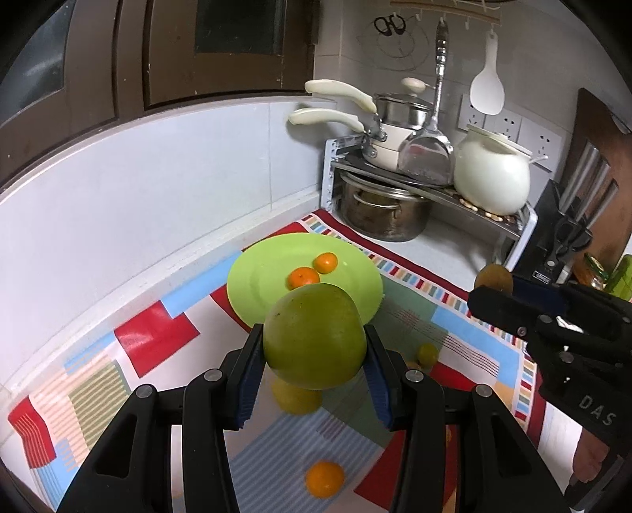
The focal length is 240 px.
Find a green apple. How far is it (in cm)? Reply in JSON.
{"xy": [315, 341], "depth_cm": 8.7}
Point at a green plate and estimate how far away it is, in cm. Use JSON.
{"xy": [257, 275], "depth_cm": 35.5}
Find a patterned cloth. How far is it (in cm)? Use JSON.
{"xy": [185, 334], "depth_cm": 27.6}
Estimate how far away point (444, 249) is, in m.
0.457
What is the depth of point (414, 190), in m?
0.369
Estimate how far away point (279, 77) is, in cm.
35.5
